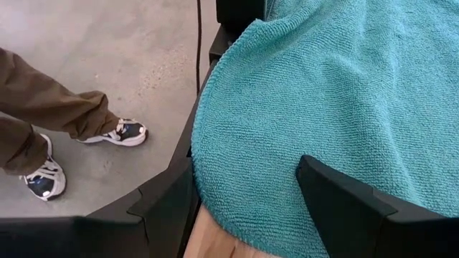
To center on the cloth at (332, 88), the arm must translate right.
Depth-wise, along the approach, the cloth at (332, 88) lies in front of the fingers by 35 mm.
